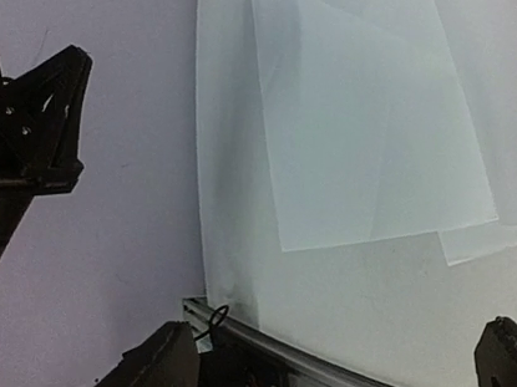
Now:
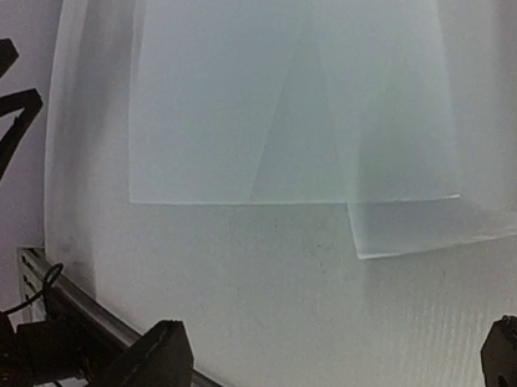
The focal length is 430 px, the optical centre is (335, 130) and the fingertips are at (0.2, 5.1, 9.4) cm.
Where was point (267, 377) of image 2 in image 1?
[399, 361]
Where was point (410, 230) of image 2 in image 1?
[477, 243]
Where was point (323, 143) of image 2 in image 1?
[415, 193]
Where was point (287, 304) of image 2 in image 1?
[407, 305]
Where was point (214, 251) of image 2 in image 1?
[352, 277]
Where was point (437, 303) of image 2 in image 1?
[503, 288]
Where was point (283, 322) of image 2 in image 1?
[406, 319]
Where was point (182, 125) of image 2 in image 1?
[315, 190]
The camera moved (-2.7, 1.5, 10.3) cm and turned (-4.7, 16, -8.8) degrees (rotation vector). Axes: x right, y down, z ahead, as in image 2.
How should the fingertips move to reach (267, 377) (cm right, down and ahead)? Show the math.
Match in image 1: (399, 361)
Lens distortion: large, but it mostly cancels out here
Corrected for the turn = (399, 361) rotated by (4.7, -16, 8.8) degrees = (246, 317)
Parallax in y = 317 - 377 = -60 px
Pixels from centre = 317 - 130 = 187 px
Depth = (focal length * move down - pixels from centre * move ahead) / parallax = (430 * 1.5 - 187 * 10.3) / (-60) = (645 - 1926.1) / (-60) = -1281.1 / (-60) = 21.4 cm
Right of the camera ~ -3.9 cm
Down from the camera ~ 14.1 cm
From the fingertips = (right, down, depth) - fingertips = (-3.9, 14.1, 21.4) - (0.2, 5.1, 9.4) = (-4.1, 9.0, 12.0) cm
Would the fingertips close on that exact spot? no
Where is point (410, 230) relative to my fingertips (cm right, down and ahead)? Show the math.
Match in image 1: (477, 243)
Lens distortion: too large to triangulate
Estimated depth ~ 18.0 cm
Right of the camera = (x - centre x) * depth / focal length = (410 - 335) * 18.0 / 430 = 3.1 cm
Down from the camera = (y - centre y) * depth / focal length = (230 - 130) * 18.0 / 430 = 4.2 cm
From the fingertips = (right, down, depth) - fingertips = (3.1, 4.2, 18.0) - (0.2, 5.1, 9.4) = (2.9, -0.9, 8.6) cm
Would the fingertips close on that exact spot? no
